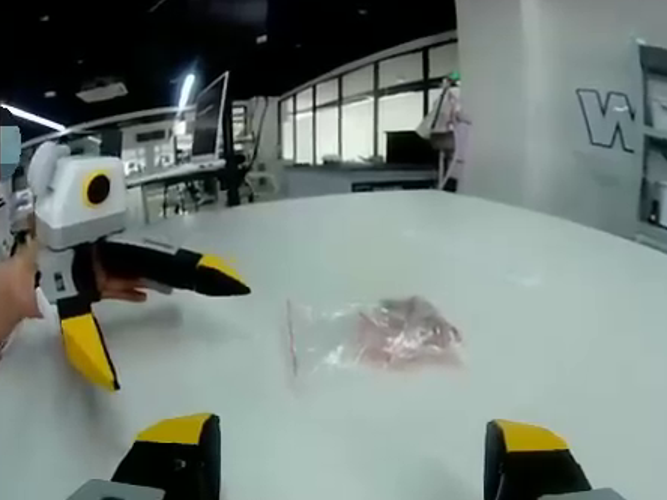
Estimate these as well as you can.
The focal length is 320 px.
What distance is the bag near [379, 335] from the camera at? It's 247 millimetres away.
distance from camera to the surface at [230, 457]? The surface at [230, 457] sits about 138 millimetres away.
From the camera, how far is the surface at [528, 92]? Somewhere near 1916 millimetres.
